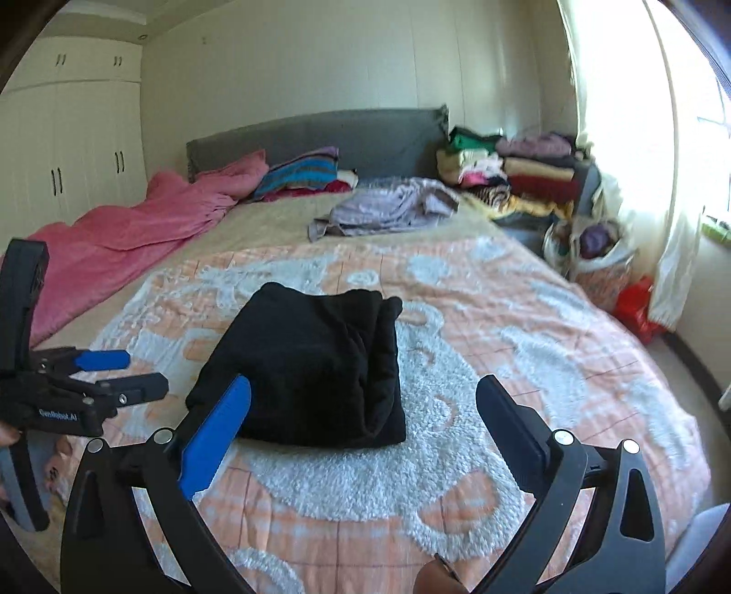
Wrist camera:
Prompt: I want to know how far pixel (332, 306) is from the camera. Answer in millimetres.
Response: approx. 351mm

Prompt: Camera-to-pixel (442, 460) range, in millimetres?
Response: approx. 201mm

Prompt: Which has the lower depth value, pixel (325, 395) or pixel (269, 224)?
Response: pixel (325, 395)

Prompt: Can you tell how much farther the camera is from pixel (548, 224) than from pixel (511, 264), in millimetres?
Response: approx. 850mm

